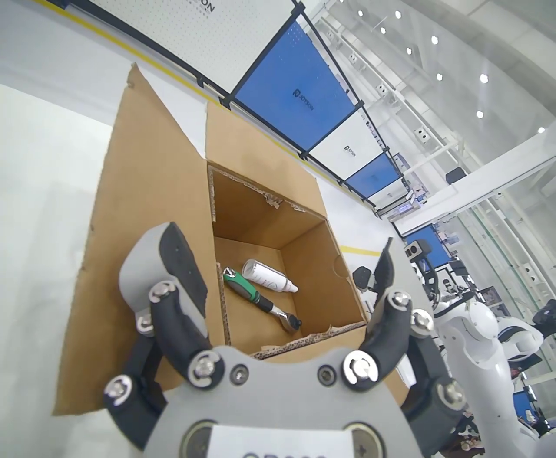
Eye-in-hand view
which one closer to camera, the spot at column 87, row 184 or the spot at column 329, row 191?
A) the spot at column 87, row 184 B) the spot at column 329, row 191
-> A)
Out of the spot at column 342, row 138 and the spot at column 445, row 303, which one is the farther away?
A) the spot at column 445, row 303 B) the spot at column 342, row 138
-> B)
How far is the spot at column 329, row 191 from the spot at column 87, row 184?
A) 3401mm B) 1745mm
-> A)
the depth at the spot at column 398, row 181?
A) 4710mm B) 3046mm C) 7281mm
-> A)
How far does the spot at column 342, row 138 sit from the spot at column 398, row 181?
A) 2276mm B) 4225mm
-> A)
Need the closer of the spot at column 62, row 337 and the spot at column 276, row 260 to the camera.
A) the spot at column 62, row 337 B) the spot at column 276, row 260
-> A)
